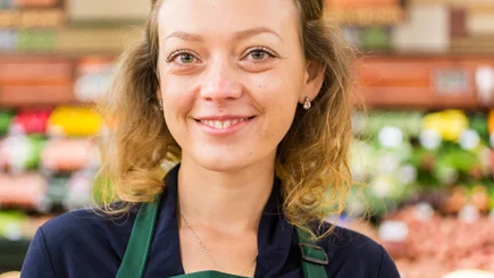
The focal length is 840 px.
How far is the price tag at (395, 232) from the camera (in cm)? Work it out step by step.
Edges: (378, 231), (408, 231)
Actual size ~ 22.5 cm
Apparent size = 408 - 378 = 30 px
Depth = focal length * actual size / apparent size = 840 * 22.5 / 30 = 630.0 cm
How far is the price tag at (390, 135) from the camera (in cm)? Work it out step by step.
Edges: (377, 136), (403, 136)
Actual size ~ 21.4 cm
Apparent size = 403 - 377 = 26 px
Depth = focal length * actual size / apparent size = 840 * 21.4 / 26 = 691.4 cm
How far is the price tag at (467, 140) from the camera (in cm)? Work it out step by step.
Edges: (458, 139), (480, 139)
Actual size ~ 17.5 cm
Apparent size = 480 - 458 = 22 px
Depth = focal length * actual size / apparent size = 840 * 17.5 / 22 = 668.2 cm
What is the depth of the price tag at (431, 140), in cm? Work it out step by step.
Edges: (419, 139), (441, 139)
Actual size ~ 18.3 cm
Apparent size = 441 - 419 = 22 px
Depth = focal length * actual size / apparent size = 840 * 18.3 / 22 = 698.7 cm
